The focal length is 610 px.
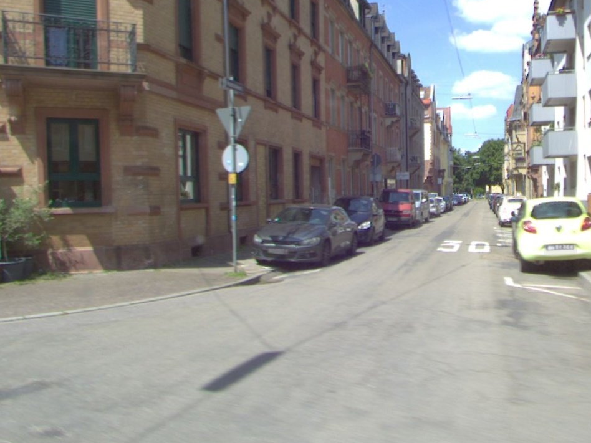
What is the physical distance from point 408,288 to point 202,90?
8.88m

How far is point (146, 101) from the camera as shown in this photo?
554 inches

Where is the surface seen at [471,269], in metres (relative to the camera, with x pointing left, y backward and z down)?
(-3.80, -12.85, 1.00)

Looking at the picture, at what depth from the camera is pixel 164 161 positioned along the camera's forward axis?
1477 centimetres

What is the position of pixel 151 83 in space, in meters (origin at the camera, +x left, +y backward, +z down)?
(3.14, -14.25, -2.97)

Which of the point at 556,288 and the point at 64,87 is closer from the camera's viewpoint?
the point at 556,288

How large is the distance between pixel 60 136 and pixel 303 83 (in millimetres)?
13342

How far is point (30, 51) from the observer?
43.7ft

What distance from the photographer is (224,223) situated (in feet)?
58.4

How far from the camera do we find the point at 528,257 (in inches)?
470

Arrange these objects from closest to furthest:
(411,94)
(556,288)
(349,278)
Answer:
1. (556,288)
2. (349,278)
3. (411,94)

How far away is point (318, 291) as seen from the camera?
10611 millimetres

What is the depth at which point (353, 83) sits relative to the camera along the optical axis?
33.5m

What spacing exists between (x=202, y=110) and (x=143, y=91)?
9.01 ft

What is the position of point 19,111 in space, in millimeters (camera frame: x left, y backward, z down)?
(5443, -13226, -2145)

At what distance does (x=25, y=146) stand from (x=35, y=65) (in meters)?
1.60

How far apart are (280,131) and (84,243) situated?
10.6 m

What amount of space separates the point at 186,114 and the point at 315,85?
13.4m

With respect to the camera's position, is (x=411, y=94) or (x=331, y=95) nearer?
(x=331, y=95)

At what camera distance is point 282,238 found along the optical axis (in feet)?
47.5

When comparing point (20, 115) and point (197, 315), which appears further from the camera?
point (20, 115)

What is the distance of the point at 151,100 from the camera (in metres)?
14.3

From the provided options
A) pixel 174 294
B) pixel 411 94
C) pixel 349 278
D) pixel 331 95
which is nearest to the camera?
pixel 174 294
